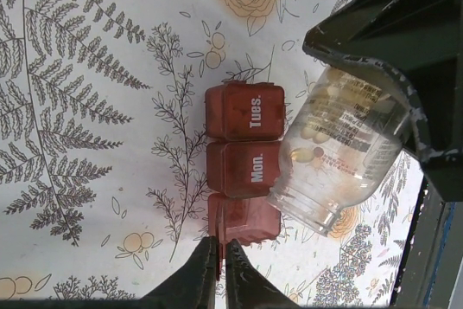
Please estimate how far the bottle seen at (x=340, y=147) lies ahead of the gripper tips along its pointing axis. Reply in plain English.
Depth-wise, along the approach, the bottle seen at (x=340, y=147) lies in front of the fingers by 2.8 centimetres.
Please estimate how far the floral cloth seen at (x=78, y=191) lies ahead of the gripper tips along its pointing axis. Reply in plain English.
Depth-wise, along the approach, the floral cloth seen at (x=78, y=191) lies in front of the fingers by 2.3 centimetres.
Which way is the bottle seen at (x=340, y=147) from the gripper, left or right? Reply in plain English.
Aligning the TCP with the bottle seen at (x=340, y=147) requires a shift to the right.
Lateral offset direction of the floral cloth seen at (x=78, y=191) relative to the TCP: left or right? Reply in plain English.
Compared with the jaws, the floral cloth seen at (x=78, y=191) is off to the left.
